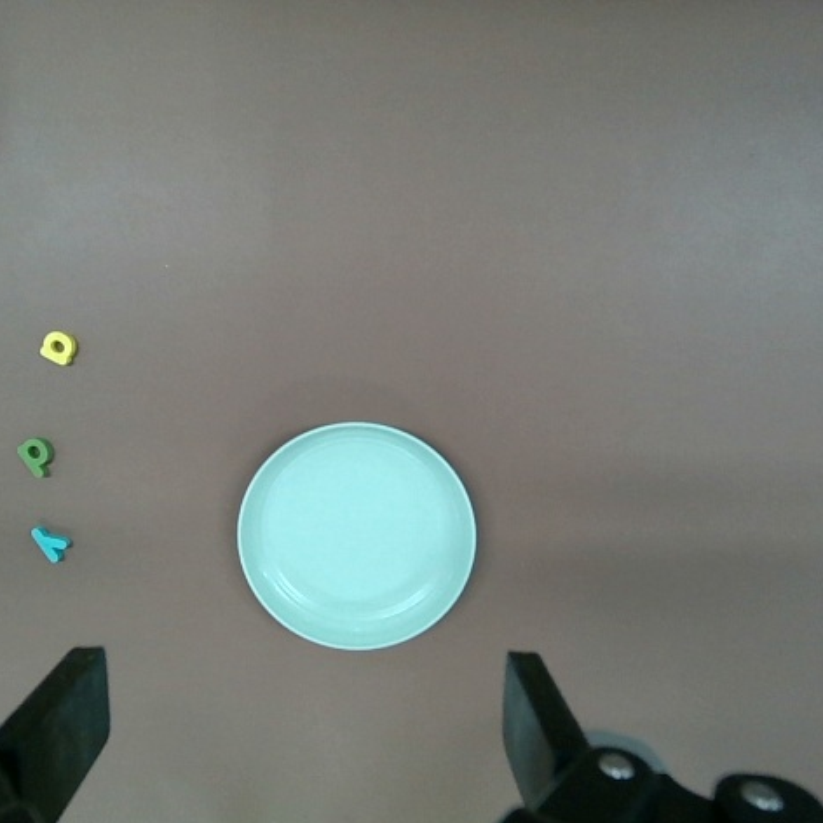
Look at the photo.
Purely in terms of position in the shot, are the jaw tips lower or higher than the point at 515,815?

The jaw tips are higher in the shot.

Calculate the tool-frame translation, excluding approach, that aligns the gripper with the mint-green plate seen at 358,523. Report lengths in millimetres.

Aligning the claw with the mint-green plate seen at 358,523 in the gripper's frame takes 16 mm right and 77 mm down.

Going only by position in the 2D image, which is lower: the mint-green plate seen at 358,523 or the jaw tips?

The jaw tips are lower in the 2D image.

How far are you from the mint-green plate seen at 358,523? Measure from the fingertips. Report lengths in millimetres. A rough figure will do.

Straight-line range from the fingertips to the mint-green plate seen at 358,523: 420 mm.

